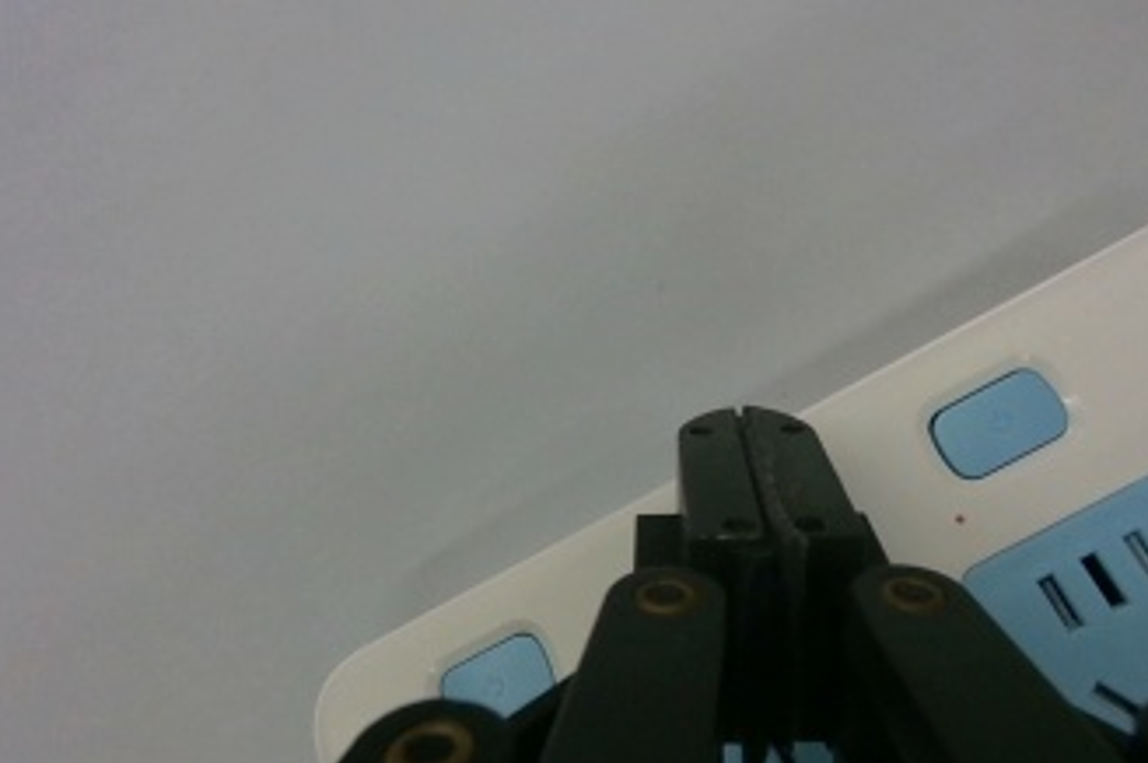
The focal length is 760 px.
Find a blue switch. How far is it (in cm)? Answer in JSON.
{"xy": [1006, 418], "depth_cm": 11.0}
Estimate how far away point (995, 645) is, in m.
0.064
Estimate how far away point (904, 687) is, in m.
0.060
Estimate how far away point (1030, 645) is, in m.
0.102
